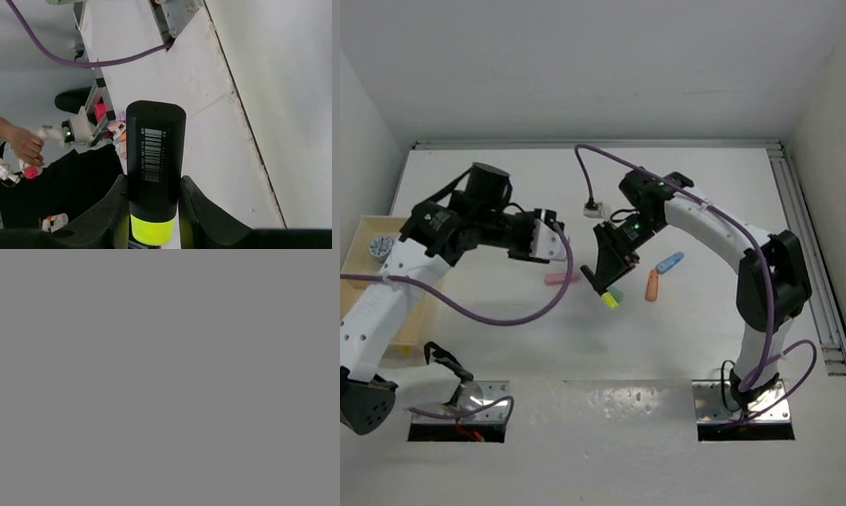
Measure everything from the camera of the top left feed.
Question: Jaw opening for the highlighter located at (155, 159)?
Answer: approx. 2.4 centimeters

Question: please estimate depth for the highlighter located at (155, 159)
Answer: approx. 11.8 centimeters

